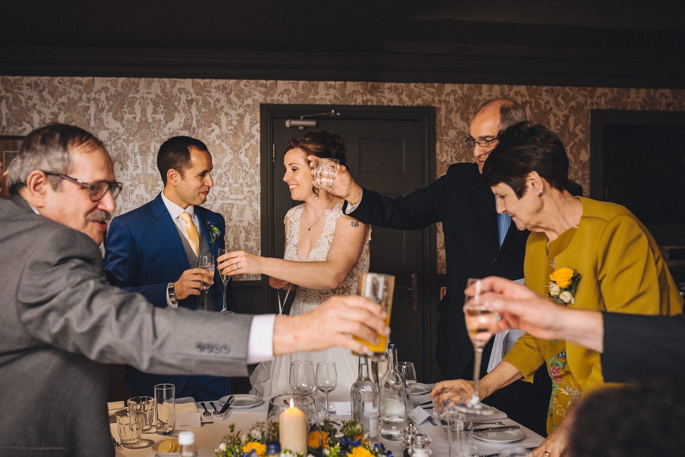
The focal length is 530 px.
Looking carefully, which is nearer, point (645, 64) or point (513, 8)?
point (513, 8)

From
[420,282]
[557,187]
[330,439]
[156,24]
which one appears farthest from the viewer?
[420,282]

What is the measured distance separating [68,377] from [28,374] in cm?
9

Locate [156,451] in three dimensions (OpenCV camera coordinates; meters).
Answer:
(-0.57, 0.69, 1.64)

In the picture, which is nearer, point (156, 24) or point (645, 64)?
point (156, 24)

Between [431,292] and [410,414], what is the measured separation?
2822 millimetres

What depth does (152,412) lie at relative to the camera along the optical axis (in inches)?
71.1

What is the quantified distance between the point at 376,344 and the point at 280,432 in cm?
42

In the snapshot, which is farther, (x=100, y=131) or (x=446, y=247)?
(x=100, y=131)

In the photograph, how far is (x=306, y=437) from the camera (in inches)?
54.1

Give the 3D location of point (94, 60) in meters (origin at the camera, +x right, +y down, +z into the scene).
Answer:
(-2.04, -1.39, 4.37)

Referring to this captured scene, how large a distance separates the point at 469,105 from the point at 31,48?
12.1 ft

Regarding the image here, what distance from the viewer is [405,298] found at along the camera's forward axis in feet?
15.5

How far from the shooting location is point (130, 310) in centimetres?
114

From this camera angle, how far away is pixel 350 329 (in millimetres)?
1106

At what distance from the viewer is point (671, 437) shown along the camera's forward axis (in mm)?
691

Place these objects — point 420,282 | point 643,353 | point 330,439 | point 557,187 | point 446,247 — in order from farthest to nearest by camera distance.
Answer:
point 420,282 > point 446,247 > point 557,187 > point 330,439 > point 643,353

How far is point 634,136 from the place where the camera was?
518cm

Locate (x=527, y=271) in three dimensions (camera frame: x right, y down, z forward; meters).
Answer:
(0.71, 0.16, 2.04)

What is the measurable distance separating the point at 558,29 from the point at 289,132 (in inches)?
92.9

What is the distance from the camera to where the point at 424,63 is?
4.65m

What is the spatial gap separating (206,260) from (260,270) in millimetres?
316

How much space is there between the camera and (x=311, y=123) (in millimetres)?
4562
